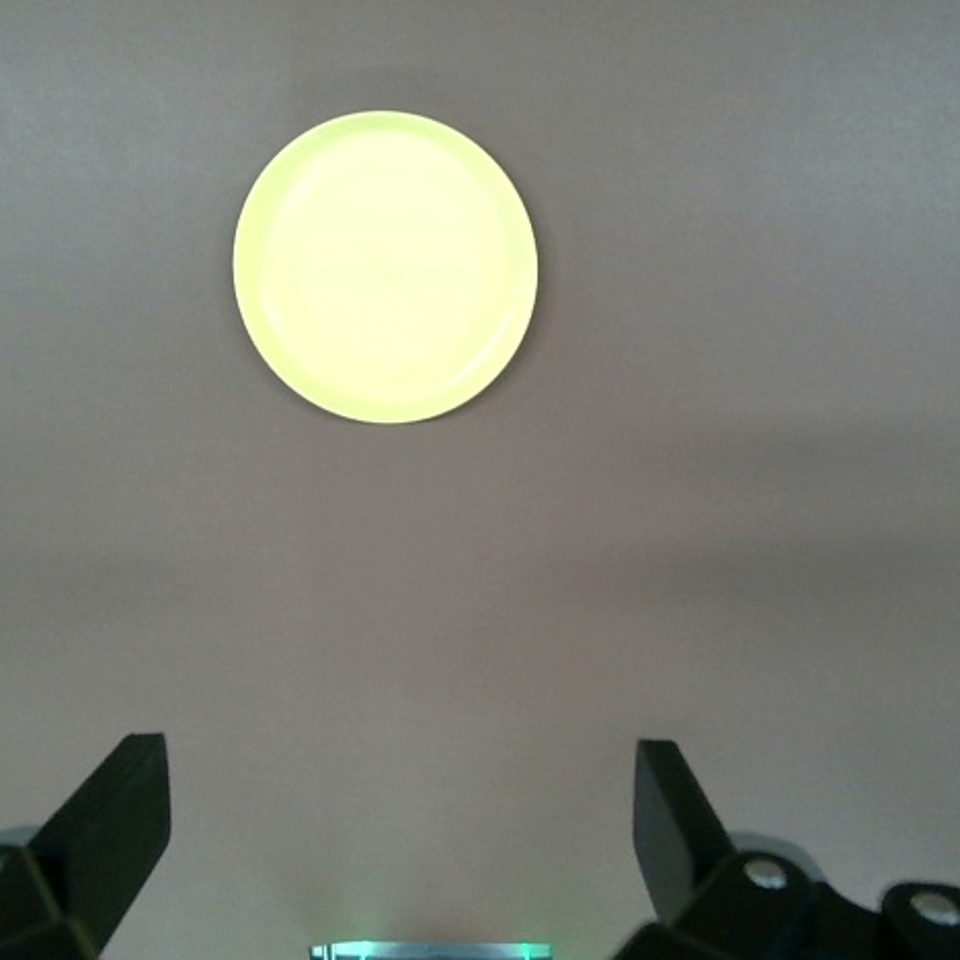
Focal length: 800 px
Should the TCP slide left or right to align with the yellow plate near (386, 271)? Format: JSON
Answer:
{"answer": "left"}
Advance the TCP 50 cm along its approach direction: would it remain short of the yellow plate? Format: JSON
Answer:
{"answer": false}
